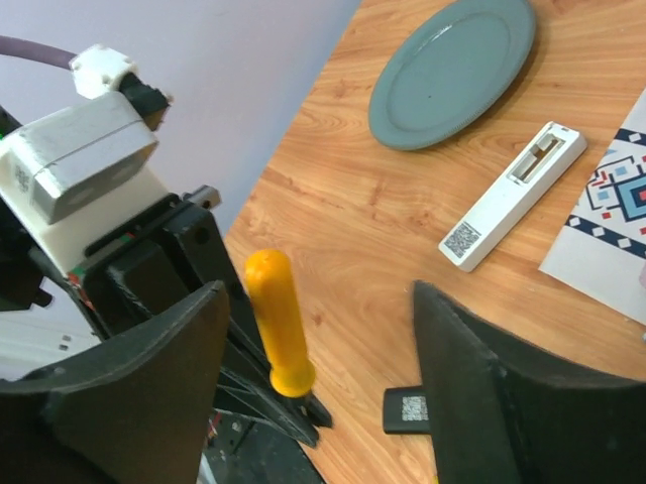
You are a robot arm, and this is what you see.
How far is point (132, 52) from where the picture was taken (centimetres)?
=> 68.1 centimetres
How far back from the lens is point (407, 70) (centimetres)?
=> 58.1 centimetres
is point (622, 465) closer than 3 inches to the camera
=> Yes
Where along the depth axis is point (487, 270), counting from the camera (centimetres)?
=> 38.6 centimetres
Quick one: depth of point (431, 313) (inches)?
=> 4.6 inches
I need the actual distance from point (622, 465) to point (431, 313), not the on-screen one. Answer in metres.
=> 0.070 metres
